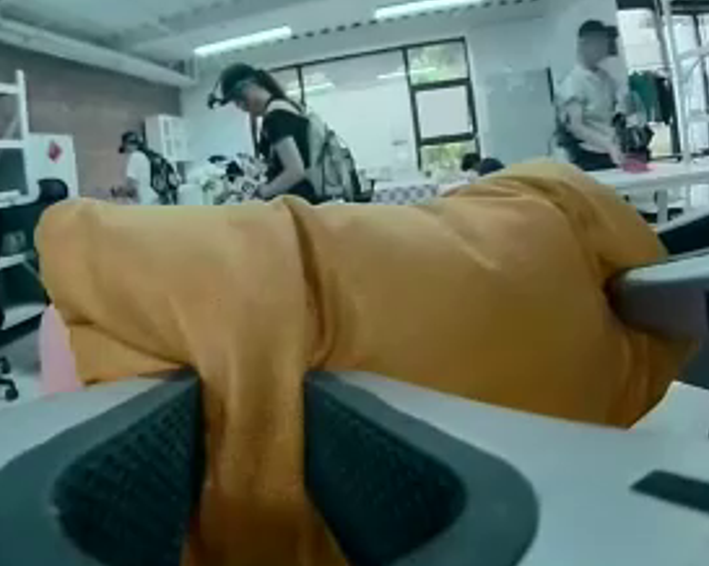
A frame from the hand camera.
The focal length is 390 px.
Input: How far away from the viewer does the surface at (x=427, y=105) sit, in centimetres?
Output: 473.2 centimetres
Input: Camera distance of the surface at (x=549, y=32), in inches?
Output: 175.1 inches
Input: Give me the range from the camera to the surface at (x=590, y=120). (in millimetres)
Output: 2261 millimetres
